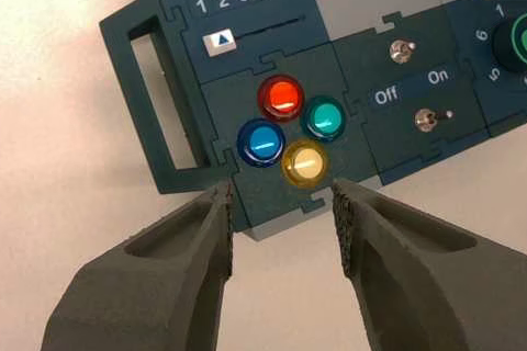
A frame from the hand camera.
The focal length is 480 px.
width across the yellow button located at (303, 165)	3.2 cm
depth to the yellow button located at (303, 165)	31.8 cm
